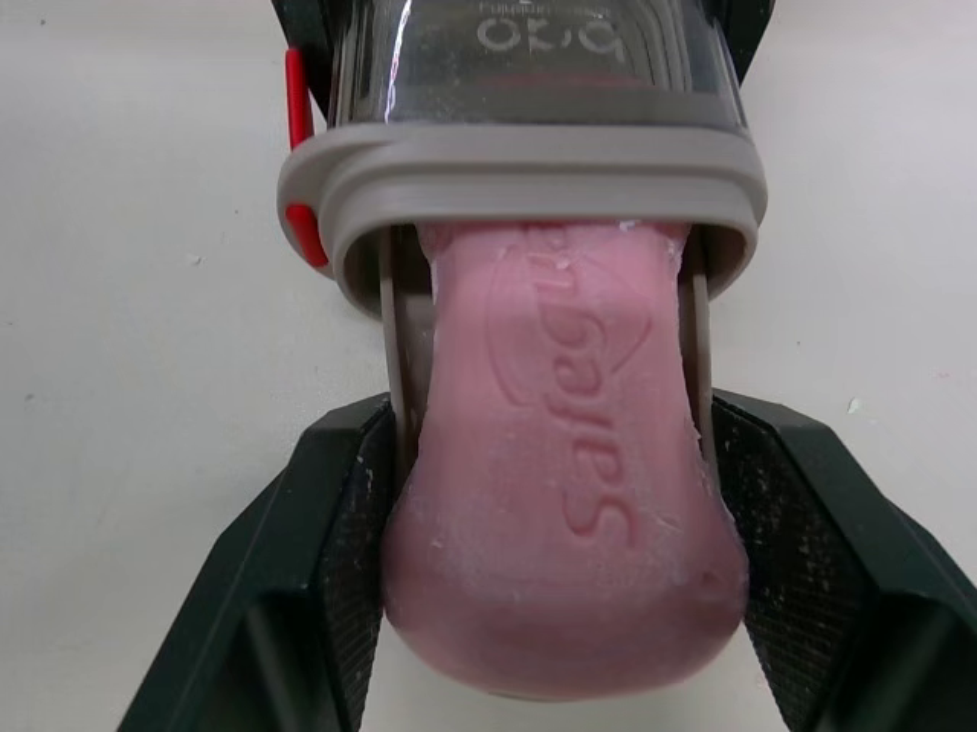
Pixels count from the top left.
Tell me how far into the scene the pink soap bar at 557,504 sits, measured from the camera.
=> 0.071 m
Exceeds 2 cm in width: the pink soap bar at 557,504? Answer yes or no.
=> Yes
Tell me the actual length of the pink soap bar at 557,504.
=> 0.060 m
